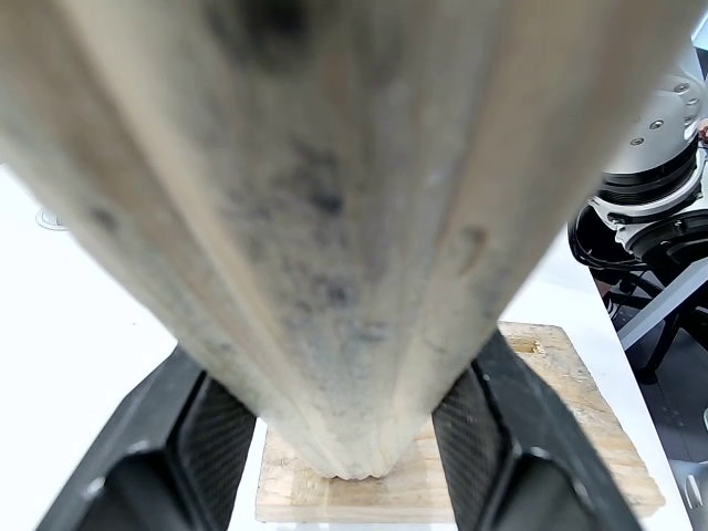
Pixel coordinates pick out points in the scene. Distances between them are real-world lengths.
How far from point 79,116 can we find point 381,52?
0.027 meters

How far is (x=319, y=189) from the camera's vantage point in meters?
0.033

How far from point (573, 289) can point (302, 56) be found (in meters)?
0.405

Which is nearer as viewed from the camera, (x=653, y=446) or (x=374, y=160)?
(x=374, y=160)

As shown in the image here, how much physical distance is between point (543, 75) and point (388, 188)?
1.6cm

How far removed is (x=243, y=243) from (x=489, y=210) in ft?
0.090

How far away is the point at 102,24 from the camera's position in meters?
0.026

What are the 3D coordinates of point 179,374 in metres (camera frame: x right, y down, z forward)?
(-0.031, 0.017, 0.061)

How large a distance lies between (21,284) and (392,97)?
1.100ft

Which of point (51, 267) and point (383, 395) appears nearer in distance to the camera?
point (383, 395)

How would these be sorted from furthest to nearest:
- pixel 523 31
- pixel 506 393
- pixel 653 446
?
1. pixel 653 446
2. pixel 506 393
3. pixel 523 31

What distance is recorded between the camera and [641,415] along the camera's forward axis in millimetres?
259

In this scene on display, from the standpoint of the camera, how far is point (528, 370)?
62 mm

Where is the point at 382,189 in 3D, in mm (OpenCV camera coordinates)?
(3, -9, 33)

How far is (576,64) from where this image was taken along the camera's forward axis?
0.028 metres

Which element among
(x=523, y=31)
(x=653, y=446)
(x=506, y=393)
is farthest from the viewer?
(x=653, y=446)

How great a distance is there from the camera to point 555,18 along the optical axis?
0.084ft

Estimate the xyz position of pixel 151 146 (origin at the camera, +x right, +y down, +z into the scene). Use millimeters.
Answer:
(-19, -13, 31)

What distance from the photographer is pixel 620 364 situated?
28.9cm

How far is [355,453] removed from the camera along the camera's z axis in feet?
0.280

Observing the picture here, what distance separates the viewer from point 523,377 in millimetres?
60

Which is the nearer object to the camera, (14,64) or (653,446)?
(14,64)

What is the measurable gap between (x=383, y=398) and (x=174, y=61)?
0.187 ft
